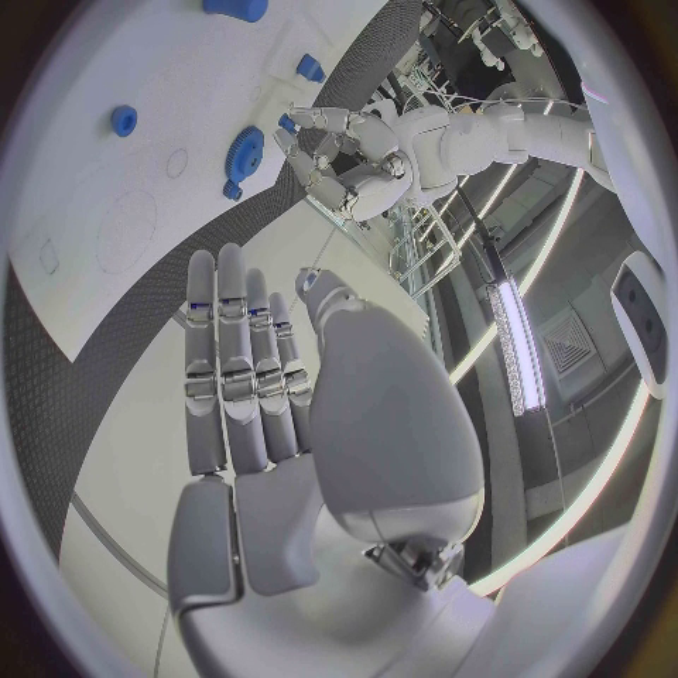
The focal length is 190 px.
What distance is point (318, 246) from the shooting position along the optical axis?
1029 millimetres

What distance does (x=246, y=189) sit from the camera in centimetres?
25.7

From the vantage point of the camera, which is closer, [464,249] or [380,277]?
[380,277]

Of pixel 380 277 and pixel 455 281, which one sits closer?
pixel 380 277

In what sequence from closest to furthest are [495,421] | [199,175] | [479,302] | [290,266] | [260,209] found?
[199,175]
[260,209]
[290,266]
[495,421]
[479,302]

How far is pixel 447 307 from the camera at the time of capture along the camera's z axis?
7.679 ft

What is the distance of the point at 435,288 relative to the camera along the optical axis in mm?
2524

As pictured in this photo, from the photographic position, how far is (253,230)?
15.82 inches

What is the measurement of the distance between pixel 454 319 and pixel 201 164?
104.99 inches

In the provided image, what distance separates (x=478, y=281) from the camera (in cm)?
200.3

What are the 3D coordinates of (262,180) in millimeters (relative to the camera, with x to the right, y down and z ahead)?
(-127, -228, 285)

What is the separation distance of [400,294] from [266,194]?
1.087m

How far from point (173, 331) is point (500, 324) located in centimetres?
121.7

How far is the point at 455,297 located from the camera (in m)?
2.257

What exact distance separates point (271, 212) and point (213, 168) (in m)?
0.316

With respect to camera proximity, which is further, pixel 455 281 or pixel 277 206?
pixel 455 281

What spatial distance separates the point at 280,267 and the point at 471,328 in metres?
2.182

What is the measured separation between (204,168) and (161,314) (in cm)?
17.2

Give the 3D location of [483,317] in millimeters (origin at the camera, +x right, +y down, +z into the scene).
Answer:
(1766, -197, 1819)

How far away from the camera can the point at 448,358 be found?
2.035 meters

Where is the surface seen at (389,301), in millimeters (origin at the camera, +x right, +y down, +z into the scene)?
(369, -191, 1208)

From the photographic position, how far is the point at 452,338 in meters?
2.126

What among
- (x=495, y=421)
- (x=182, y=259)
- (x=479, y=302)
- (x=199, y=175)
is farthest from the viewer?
(x=479, y=302)
